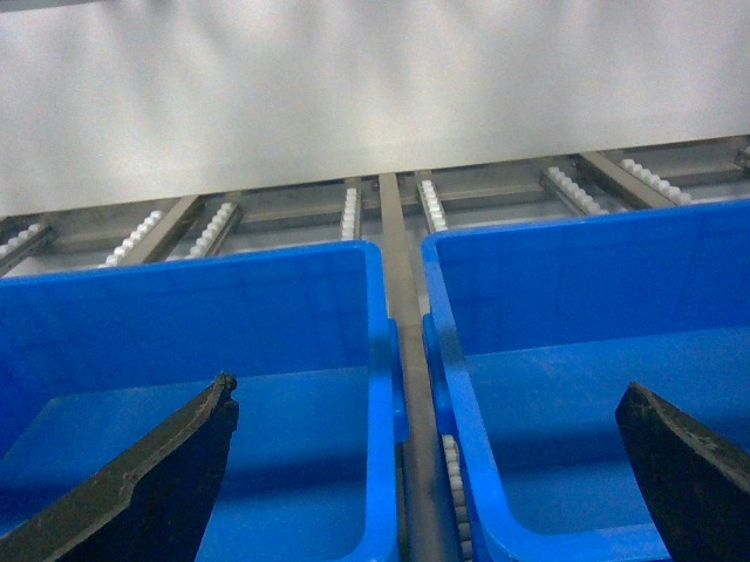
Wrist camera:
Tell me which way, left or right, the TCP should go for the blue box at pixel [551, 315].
right

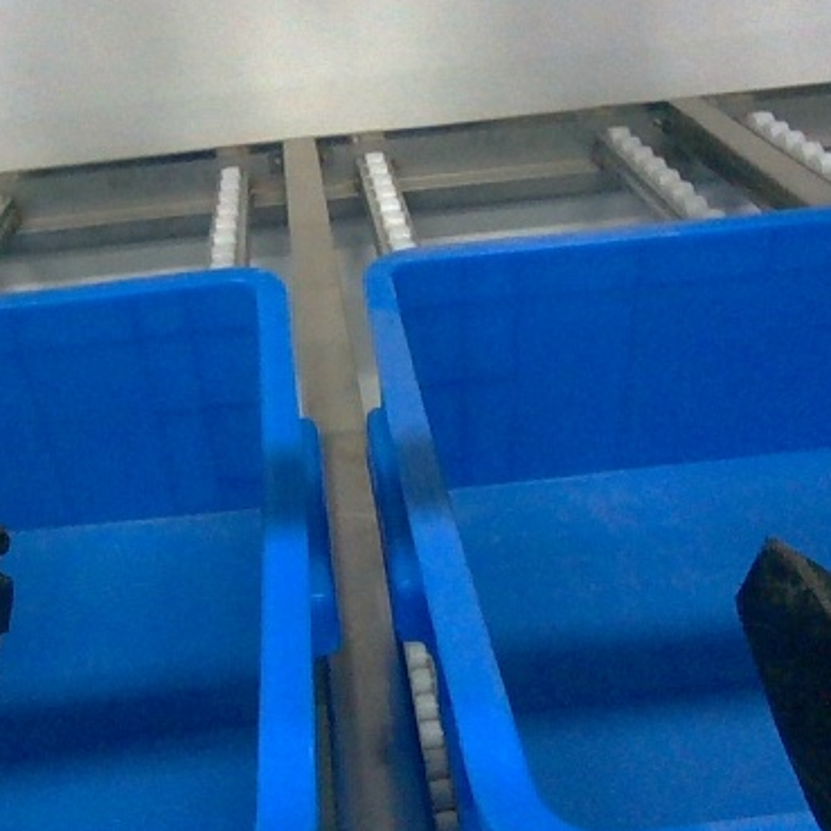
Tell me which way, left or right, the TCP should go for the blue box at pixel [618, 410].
right

